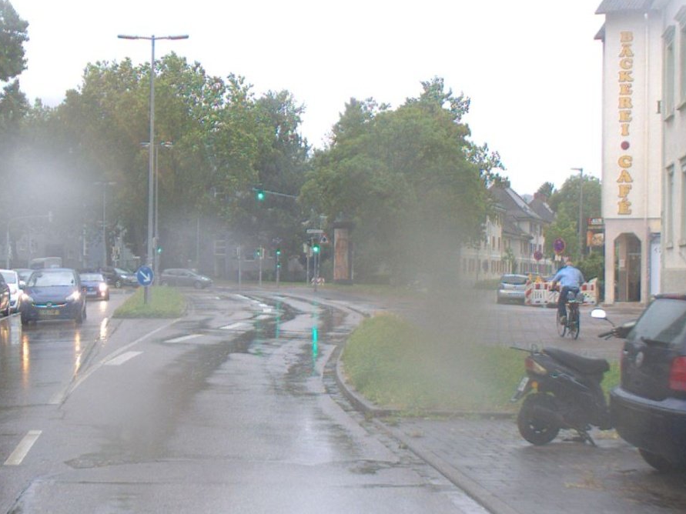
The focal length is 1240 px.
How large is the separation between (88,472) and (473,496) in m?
2.84

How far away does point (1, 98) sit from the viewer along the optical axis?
57.9m

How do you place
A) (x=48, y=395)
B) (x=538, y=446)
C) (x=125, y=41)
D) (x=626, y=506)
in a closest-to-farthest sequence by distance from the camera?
(x=626, y=506)
(x=538, y=446)
(x=48, y=395)
(x=125, y=41)

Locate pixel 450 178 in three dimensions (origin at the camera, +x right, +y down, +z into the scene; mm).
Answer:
(6289, -4379, 74590)

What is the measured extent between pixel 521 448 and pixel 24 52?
51443 mm

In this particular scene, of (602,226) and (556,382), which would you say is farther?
(602,226)

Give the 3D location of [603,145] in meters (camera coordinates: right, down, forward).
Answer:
(11.32, -4.66, 56.17)

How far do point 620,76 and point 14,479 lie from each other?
1976 inches

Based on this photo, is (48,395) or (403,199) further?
(403,199)

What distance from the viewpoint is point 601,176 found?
62123 millimetres

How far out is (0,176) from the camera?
194 ft

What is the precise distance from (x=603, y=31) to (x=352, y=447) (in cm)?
4798

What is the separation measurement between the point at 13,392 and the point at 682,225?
22804 mm

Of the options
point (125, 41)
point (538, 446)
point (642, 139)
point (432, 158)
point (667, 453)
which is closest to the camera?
point (667, 453)

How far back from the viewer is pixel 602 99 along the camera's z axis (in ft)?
204

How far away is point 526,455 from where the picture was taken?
10.6 metres

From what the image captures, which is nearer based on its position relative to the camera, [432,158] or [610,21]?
[610,21]

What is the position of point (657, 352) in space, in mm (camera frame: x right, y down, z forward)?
(2244, 657, 9267)

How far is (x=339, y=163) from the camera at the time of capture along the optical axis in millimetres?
75107

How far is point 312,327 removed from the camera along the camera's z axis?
257ft

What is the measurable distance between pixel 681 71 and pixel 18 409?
2490 cm

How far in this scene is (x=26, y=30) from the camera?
58233 millimetres

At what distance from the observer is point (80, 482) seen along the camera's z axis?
8.83 metres
